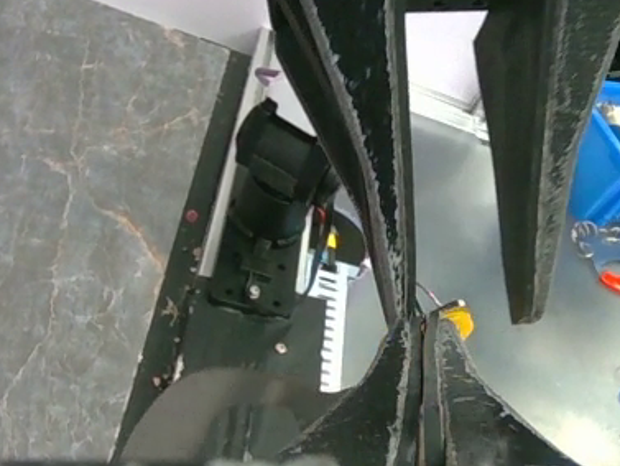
Prompt: in the picture how much farther away the spot at pixel [602, 219] is than the spot at pixel [7, 185]
I need it in meters.
Response: 0.221 meters

Prompt: What distance separates the spot at pixel [5, 445] from the camera, in meters?
Response: 0.482 meters

Prompt: Not the pixel distance, the real one: how far is the spot at pixel [291, 430] from the spot at pixel [602, 219], in meters?
Response: 0.500 meters

Prompt: How far apart, point to point, are the spot at pixel [7, 185] and the spot at pixel [5, 445], in meters?
Response: 0.220 meters

Prompt: checking depth order, the spot at pixel [291, 430] or the spot at pixel [515, 9] nearer the camera?
Response: The spot at pixel [515, 9]

Prompt: I want to know how far the spot at pixel [73, 134] is from the camera. I need it in meters.
Response: 0.668 meters

